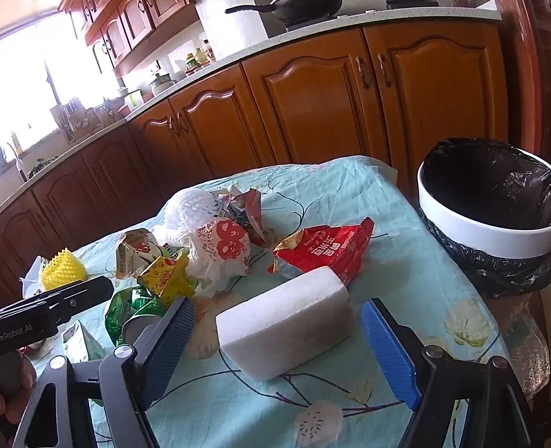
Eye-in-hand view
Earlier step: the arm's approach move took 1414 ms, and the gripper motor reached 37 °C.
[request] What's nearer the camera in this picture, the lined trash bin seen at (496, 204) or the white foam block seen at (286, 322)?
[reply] the white foam block
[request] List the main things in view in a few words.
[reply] Crumpled wrappers, white block, table, bin, wooden cabinets
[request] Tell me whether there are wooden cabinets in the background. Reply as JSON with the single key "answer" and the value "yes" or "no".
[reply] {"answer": "yes"}
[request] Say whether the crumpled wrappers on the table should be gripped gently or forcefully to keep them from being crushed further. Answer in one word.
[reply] Gently
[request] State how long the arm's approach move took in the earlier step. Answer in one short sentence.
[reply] The approach move took 1414 ms.
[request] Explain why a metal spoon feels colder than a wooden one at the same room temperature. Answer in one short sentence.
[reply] Metal conducts heat away from your hand faster than wood does.
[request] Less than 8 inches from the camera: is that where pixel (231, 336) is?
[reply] yep
